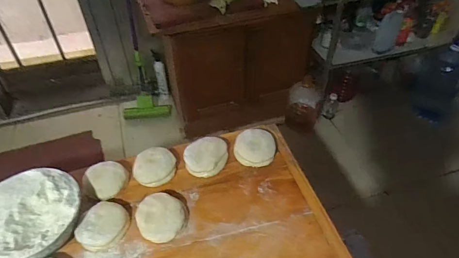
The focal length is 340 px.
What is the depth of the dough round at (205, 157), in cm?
78.5
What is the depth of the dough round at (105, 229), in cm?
66.6
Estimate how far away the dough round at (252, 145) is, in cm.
79.3
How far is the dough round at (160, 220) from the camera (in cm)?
67.9
